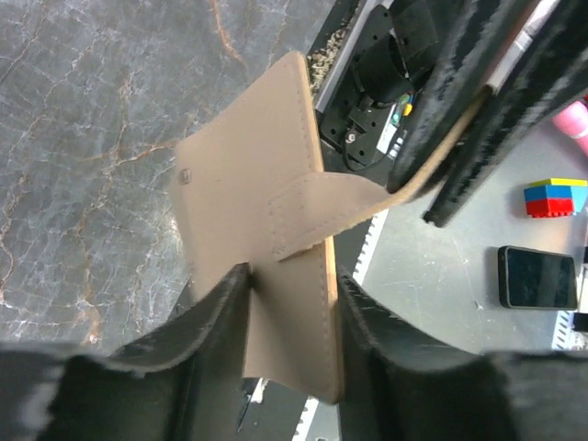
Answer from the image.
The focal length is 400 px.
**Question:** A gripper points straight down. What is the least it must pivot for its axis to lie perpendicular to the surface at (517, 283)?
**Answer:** 1°

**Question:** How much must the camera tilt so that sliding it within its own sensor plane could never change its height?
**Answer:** 29°

